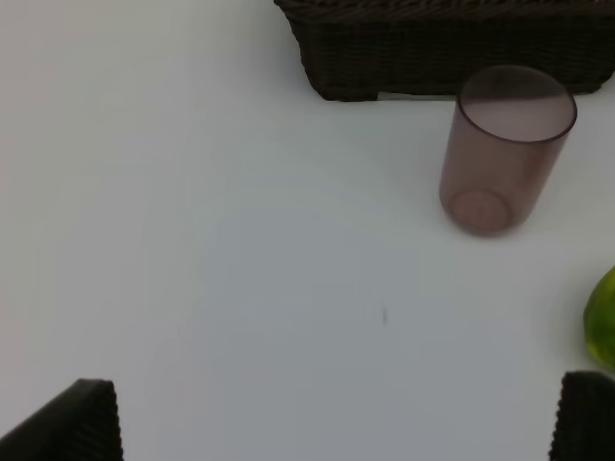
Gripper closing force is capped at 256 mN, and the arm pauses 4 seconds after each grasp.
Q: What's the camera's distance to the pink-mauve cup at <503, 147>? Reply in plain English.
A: That's 36.9 cm.
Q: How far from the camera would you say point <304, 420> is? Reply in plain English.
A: The camera is 36.1 cm from point <304, 420>.
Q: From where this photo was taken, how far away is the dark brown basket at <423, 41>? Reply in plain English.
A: Close to 46.4 cm.
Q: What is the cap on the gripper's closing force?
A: The closing force is capped at 256 mN.
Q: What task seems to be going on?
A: The gripper seems to be getting ready to pick up an item from the table, perhaps to place it in the basket.
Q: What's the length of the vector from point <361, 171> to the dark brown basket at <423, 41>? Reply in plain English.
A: Around 9.8 cm, point to point.
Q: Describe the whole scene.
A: A pale, mostly bare surface has a dark woven basket at the top and a translucent pinkish cup near it on the right. Part of a rounded green object shows at the right edge. Two black gripper fingers reach in from the bottom corners.
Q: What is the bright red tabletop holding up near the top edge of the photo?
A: The tabletop is white, not red; a dark woven basket.
